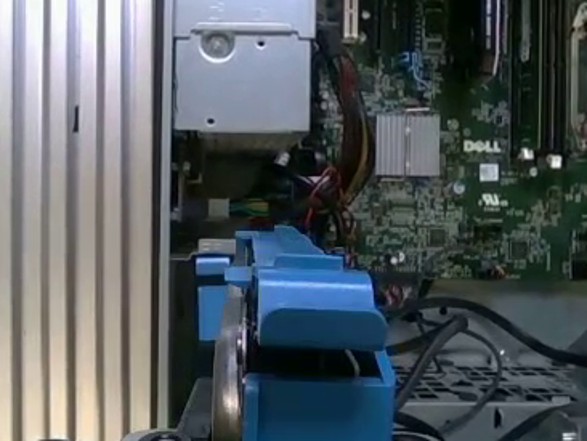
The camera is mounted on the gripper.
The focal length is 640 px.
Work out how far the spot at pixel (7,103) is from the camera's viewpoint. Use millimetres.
438 millimetres
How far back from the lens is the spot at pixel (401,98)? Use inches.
17.7 inches
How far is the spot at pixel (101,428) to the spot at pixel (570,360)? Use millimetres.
320 millimetres
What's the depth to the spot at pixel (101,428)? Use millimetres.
448 millimetres
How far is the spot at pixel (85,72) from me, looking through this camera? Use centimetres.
44.7 centimetres
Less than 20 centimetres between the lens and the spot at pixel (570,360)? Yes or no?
no
